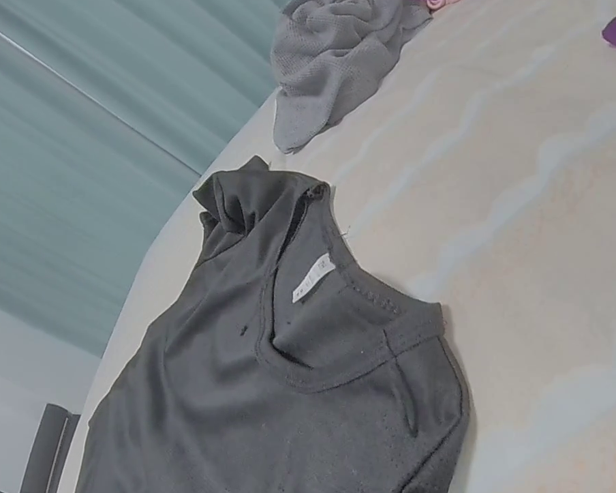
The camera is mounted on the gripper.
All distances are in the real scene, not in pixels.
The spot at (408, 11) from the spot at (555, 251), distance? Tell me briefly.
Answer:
Roughly 41 centimeters in a straight line.
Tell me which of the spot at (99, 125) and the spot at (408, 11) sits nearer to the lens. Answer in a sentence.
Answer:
The closer one is the spot at (408, 11).
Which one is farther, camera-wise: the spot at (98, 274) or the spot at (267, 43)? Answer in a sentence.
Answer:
I think the spot at (98, 274).
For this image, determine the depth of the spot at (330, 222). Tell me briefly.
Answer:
23 centimeters.
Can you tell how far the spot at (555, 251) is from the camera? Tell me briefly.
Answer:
10 centimeters or so.
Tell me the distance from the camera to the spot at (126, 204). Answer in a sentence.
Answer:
The camera is 181 centimeters from the spot at (126, 204).
